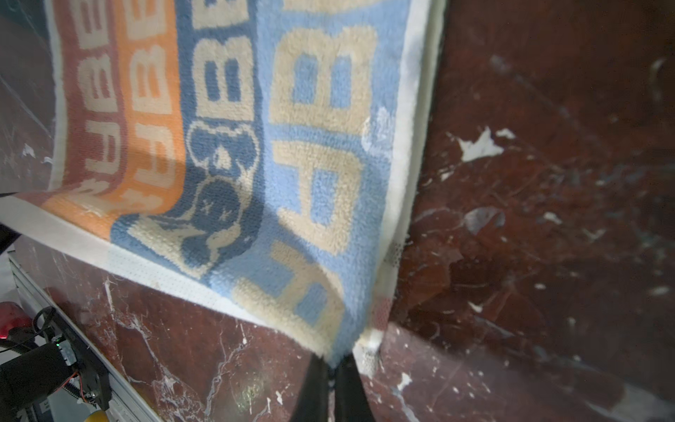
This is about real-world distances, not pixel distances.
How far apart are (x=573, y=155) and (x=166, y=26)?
7.18 inches

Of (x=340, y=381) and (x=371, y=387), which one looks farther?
(x=371, y=387)

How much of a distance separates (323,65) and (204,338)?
19.9 cm

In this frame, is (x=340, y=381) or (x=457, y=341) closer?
(x=340, y=381)

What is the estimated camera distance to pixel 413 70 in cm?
8.0

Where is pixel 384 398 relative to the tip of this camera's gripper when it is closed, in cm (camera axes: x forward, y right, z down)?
(2.3, 2.9, 3.5)

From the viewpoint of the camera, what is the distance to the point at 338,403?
0.204 feet

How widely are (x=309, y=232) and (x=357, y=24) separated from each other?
0.08m

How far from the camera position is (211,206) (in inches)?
4.99

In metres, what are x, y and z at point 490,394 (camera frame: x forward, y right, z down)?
(0.093, 0.064, 0.067)

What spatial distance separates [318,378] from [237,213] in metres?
0.08

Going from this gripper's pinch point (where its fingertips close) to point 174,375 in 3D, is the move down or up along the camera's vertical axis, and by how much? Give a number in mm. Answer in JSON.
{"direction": "down", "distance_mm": 95}

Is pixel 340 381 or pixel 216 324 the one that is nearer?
pixel 340 381

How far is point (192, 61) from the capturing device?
0.396 feet

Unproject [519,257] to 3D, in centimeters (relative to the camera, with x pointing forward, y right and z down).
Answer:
(8.0, 6.4, 1.4)

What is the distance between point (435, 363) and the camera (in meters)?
0.10

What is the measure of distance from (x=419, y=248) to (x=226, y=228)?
9.2cm

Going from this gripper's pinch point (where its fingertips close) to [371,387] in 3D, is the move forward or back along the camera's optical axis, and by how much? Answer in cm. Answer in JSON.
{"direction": "forward", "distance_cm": 2.5}

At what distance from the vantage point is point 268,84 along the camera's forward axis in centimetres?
10.2

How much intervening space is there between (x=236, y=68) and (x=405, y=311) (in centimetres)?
12.7

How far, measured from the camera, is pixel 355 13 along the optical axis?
0.08 meters

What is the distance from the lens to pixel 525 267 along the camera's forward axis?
8.0 centimetres

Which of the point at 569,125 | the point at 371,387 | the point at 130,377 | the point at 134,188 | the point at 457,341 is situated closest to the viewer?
the point at 569,125

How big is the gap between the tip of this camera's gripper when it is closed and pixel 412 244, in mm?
52

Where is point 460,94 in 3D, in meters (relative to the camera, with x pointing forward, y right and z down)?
(0.079, 0.044, -0.037)

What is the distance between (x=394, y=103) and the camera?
8.4cm

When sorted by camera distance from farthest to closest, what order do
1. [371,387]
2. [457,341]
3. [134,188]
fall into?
1. [134,188]
2. [371,387]
3. [457,341]
